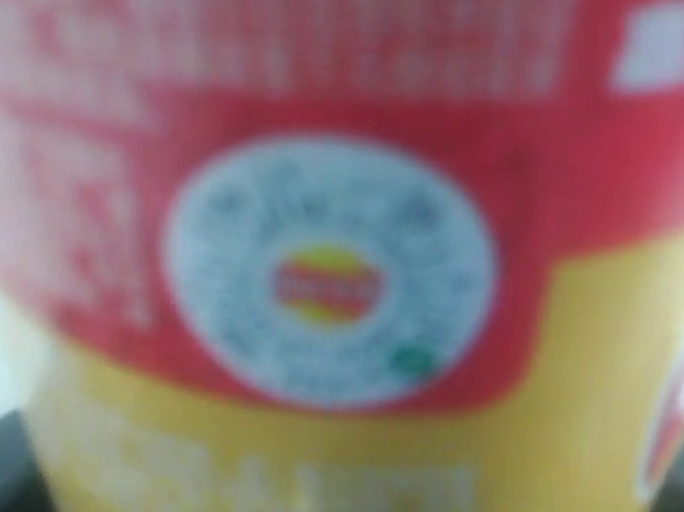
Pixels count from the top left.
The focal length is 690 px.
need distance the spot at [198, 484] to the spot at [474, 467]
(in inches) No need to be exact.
My estimate is 1in.

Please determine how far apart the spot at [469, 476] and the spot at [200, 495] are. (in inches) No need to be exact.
They're about 1in apart.

